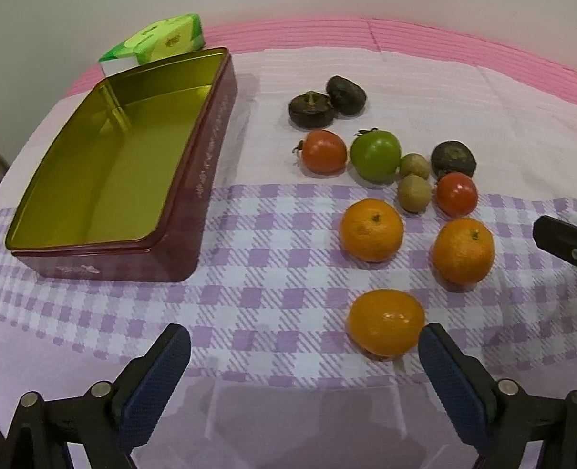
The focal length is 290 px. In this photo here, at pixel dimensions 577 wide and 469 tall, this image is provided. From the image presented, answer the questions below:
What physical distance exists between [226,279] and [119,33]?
1.923 ft

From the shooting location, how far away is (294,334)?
158 mm

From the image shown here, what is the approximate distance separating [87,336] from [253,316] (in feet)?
0.423

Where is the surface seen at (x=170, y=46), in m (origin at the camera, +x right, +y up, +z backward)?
(-0.164, 0.256, -0.320)

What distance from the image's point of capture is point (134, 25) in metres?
0.410

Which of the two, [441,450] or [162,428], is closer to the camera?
[441,450]

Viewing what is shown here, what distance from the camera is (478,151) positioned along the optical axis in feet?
0.724

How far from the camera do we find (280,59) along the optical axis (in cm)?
32.4

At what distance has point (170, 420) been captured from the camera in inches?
5.35

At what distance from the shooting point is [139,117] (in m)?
0.291

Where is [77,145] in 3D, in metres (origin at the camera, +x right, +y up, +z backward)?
(-0.232, 0.098, -0.250)

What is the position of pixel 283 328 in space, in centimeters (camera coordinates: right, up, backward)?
(-0.3, -5.3, -16.2)

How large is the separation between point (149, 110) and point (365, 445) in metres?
0.366

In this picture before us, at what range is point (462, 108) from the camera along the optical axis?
25.4cm

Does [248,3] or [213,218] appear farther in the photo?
[248,3]

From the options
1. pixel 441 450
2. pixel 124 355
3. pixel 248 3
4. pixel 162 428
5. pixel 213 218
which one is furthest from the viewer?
pixel 248 3

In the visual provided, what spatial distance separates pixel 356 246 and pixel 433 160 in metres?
0.105

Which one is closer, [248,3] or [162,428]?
[162,428]

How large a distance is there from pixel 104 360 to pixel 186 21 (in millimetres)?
424

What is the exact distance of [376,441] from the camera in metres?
0.120

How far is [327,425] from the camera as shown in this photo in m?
0.128

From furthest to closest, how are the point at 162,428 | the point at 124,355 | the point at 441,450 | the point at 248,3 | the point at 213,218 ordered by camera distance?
the point at 248,3 > the point at 213,218 > the point at 124,355 > the point at 162,428 > the point at 441,450

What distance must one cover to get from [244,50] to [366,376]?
0.411 meters
